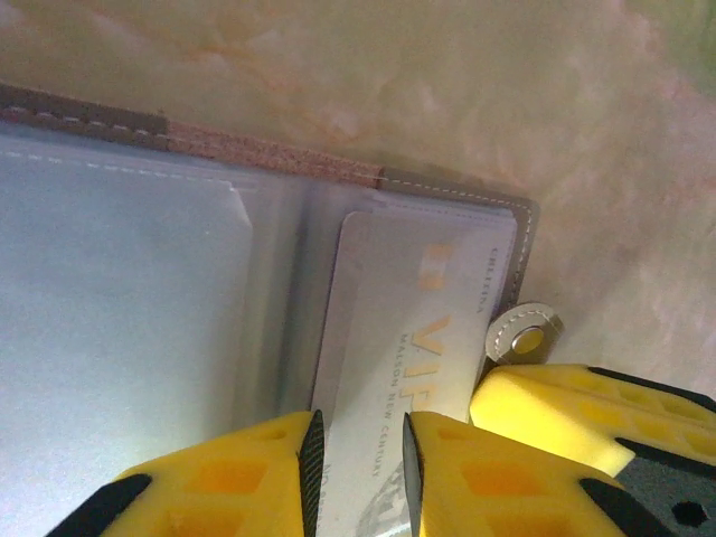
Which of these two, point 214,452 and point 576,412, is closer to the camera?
point 214,452

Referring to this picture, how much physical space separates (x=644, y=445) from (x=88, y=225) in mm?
117

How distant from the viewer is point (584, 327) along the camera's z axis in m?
0.169

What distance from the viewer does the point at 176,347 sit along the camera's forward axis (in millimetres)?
74

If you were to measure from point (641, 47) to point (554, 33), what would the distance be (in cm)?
4.7

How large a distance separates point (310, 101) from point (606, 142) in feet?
0.362

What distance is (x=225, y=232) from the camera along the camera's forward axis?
74mm

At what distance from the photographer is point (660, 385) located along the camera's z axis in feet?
0.439

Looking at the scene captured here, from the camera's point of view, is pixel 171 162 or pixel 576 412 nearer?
pixel 171 162

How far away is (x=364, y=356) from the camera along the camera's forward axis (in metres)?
0.098

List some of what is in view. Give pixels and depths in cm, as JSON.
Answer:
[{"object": "pale VIP card", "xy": [413, 324], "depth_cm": 10.5}]

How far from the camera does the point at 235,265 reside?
0.250 ft

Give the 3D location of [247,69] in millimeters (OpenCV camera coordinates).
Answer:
(-20, -36, 78)

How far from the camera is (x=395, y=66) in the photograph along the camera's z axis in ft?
0.311

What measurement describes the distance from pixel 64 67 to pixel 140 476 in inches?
2.39

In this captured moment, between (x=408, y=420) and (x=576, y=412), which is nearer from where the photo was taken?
(x=408, y=420)

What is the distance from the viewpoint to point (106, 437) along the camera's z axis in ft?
0.232

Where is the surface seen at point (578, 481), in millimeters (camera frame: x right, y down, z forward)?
(31, 30, 61)
